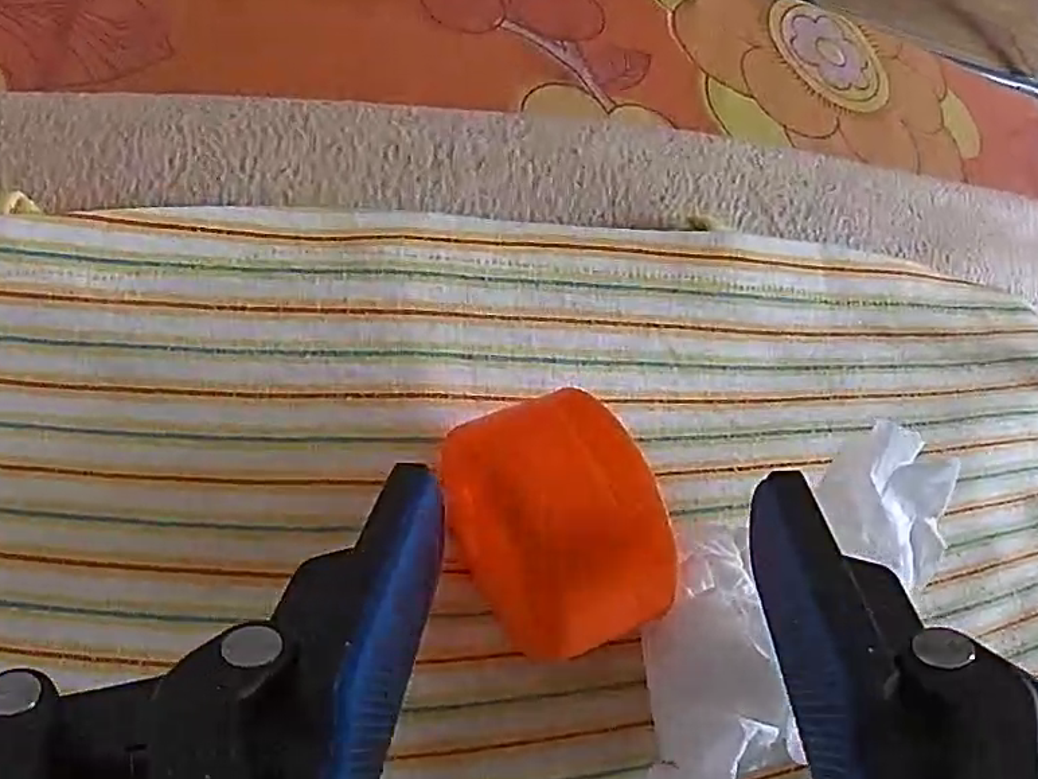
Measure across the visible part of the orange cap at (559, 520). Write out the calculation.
Real span ≈ 4.2 cm
Edges: (509, 406), (611, 639)
Span in the image = √((611 - 509)² + (639 - 406)²) = 254 px
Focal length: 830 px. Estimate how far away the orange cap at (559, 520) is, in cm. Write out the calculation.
Distance from the camera = focal length · real span / span in the image = 830 · 4.2 / 254 = 13.7 cm
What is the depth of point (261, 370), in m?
0.153
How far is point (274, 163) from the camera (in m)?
0.176
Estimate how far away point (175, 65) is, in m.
0.202
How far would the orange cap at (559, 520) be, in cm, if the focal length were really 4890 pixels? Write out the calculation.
Distance from the camera = focal length · real span / span in the image = 4890 · 4.2 / 254 = 80.9 cm
